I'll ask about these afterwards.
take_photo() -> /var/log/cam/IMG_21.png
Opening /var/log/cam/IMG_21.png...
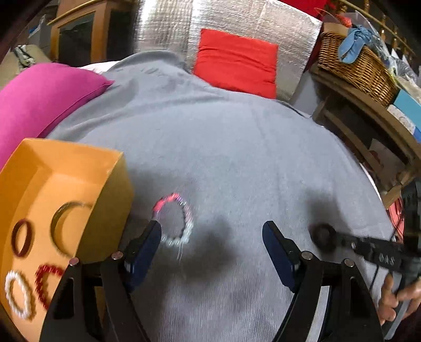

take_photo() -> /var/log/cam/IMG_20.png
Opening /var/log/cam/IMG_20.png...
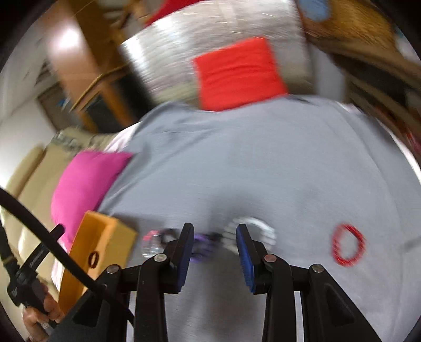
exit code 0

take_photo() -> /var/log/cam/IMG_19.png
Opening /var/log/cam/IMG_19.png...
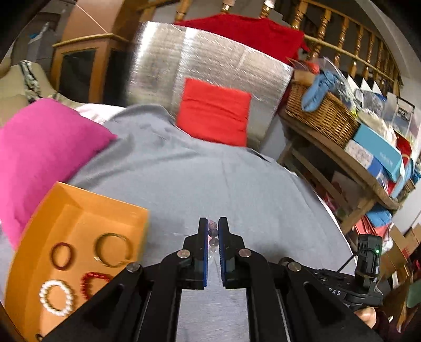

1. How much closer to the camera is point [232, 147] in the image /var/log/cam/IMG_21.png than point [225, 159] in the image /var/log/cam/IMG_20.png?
11.5cm.
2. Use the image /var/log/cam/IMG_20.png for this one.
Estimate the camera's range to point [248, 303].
16.4cm.
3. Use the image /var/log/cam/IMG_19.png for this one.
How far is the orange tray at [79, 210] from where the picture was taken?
23.5cm.
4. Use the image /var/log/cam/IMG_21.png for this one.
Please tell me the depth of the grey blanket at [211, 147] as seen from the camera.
24.7cm.
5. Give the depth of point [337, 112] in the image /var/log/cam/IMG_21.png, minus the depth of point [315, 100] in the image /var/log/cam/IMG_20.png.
33.3cm.
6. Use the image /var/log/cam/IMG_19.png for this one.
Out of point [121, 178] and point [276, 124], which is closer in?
Point [121, 178].
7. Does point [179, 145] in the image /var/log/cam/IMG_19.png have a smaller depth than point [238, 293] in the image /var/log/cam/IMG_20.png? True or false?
False.
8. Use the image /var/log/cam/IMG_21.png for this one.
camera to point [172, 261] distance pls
13.3cm.
